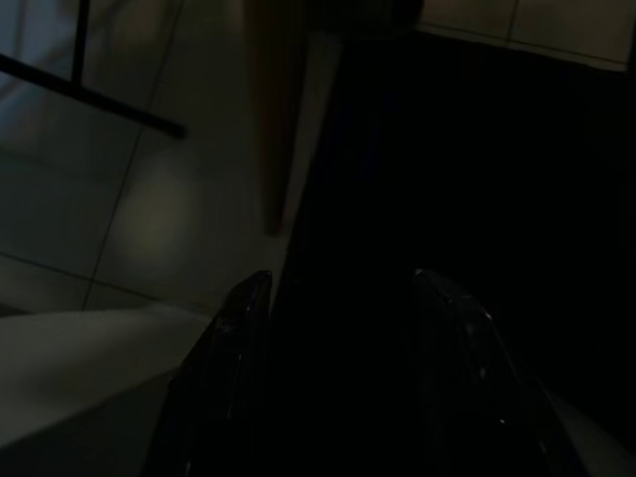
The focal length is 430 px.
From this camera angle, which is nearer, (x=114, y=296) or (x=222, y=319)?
(x=222, y=319)

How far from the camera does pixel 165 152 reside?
80.9 centimetres

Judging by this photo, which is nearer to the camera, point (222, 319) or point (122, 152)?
point (222, 319)

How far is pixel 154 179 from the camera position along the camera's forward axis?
0.806 meters

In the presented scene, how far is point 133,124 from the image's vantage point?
0.821 m

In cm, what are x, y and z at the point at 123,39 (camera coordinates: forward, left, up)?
(84.2, 38.6, 39.6)

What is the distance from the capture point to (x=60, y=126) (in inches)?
32.98

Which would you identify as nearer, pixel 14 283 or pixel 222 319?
pixel 222 319

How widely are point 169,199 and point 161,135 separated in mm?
127

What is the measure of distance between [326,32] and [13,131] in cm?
65.2

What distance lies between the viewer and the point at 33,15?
86.2 centimetres

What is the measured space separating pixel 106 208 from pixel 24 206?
17.3 centimetres

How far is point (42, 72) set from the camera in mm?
615

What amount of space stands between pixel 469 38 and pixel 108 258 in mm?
789

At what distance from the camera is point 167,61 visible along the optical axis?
82.8 centimetres

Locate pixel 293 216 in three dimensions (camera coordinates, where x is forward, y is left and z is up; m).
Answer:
(0.765, 0.042, 0.039)

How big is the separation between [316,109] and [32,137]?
0.569m

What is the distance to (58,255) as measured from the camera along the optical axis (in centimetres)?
81.0

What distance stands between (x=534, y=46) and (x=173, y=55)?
0.679 m

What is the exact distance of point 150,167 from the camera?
809 mm

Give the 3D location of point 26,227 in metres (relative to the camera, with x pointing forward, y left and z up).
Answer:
(0.824, 0.565, 0.021)
